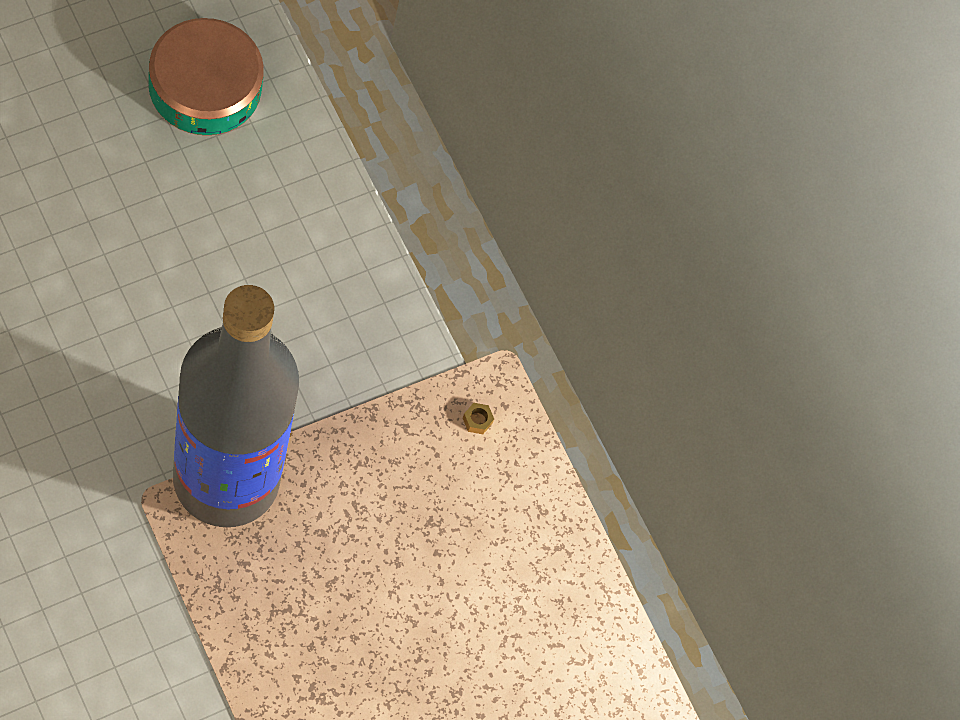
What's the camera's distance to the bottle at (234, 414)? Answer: 152 centimetres
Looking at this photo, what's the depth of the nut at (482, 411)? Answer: 176 centimetres
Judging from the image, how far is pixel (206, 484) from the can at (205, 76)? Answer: 34 centimetres
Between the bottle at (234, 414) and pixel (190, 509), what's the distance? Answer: 19 centimetres
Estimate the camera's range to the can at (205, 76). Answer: 180 centimetres
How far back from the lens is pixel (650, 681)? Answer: 171 centimetres
